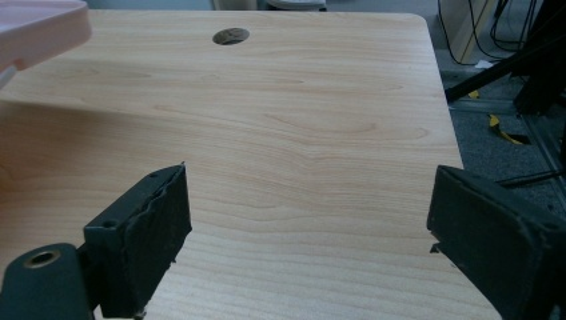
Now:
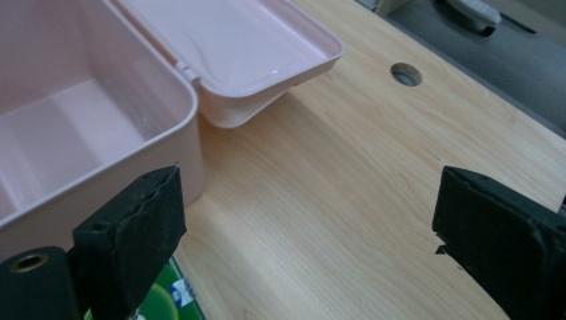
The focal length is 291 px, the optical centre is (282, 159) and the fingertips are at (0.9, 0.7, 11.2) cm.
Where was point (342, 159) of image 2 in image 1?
[189, 138]
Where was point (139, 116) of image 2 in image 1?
out of view
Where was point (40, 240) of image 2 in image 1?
out of view
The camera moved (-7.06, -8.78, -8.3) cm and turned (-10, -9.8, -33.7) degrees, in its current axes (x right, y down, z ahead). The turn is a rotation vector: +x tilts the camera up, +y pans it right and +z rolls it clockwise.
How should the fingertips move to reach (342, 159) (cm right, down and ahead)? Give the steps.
Same point in image 1: (189, 138)
Lens distortion: small
Without the rotation = (189, 138) rotated by (10, 9.8, 33.7) degrees = (278, 55)
Shift in y = 55 − 159 = -104 px
Pixels from centre = 55 − 159 = -104 px
Depth = (focal length × move down − pixels from centre × move ahead) ÷ shift = (291 × (-8.78) − (-104) × (-8.3)) ÷ (-104) = (-2554.98 − 863.2) ÷ (-104) = -3418.18 ÷ (-104) = 32.9 cm
Right of the camera = (x − centre x) × depth ÷ focal length = (342 − 282) × 32.9 ÷ 291 = 6.8 cm
Down from the camera = (y − centre y) × depth ÷ focal length = (159 − 159) × 32.9 ÷ 291 = 0.0 cm
From the fingertips = (right, down, depth) − fingertips = (6.8, 0.0, 32.9) − (0.9, 0.7, 11.2) = (5.9, -0.7, 21.7) cm
Between the fingers? no
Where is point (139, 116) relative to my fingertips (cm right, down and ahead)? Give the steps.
Same point in image 1: out of view, so can't triangulate
Depth ≈ 30.8 cm
Right of the camera = (x − centre x) × depth ÷ focal length = (139 − 282) × 30.8 ÷ 291 = -15.1 cm
Down from the camera = (y − centre y) × depth ÷ focal length = (116 − 159) × 30.8 ÷ 291 = -4.6 cm
From the fingertips = (right, down, depth) − fingertips = (-15.1, -4.6, 30.8) − (0.9, 0.7, 11.2) = (-16.0, -5.3, 19.6) cm
Between the fingers? no
